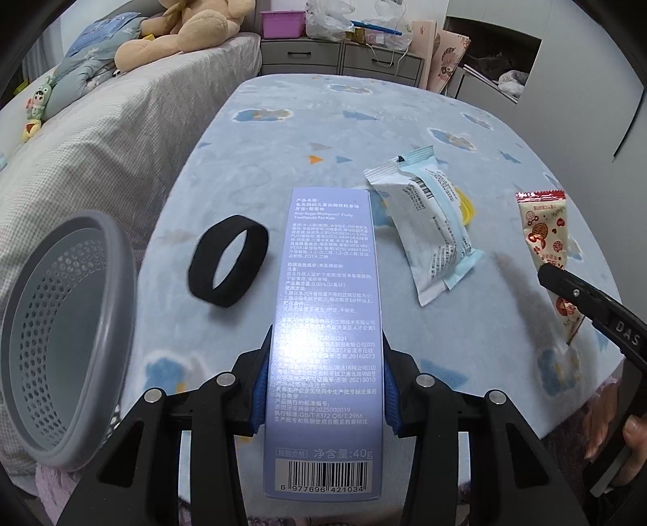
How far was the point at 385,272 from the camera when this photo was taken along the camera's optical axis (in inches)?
7.02

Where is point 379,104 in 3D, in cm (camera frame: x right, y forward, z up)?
(9.7, 35.5, 30.2)

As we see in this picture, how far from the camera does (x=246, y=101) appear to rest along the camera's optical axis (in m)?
0.327

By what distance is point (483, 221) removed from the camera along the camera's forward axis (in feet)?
0.727

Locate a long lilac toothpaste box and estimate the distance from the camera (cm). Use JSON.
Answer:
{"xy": [327, 283], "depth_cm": 10.7}

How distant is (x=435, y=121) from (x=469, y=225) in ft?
0.861

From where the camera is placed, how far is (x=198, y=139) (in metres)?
0.614

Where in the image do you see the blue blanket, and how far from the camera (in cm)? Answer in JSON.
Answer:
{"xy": [282, 161], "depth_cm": 23.6}

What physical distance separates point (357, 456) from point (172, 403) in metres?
0.069

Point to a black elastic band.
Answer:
(229,258)

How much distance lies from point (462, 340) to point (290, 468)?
0.142 meters

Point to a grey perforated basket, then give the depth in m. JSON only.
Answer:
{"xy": [121, 275], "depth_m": 0.136}

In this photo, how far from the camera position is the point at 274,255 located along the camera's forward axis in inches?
6.99

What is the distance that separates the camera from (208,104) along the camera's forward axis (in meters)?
0.607

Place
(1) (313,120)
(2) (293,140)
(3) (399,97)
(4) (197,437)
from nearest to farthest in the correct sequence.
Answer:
(4) (197,437), (2) (293,140), (1) (313,120), (3) (399,97)

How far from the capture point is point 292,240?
0.116 m

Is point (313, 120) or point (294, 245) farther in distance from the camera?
point (313, 120)

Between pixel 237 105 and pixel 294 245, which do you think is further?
pixel 237 105

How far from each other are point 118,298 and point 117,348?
35 mm

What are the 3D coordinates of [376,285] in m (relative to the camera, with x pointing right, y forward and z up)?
(0.022, 0.107, -0.004)

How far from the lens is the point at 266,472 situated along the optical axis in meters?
0.068
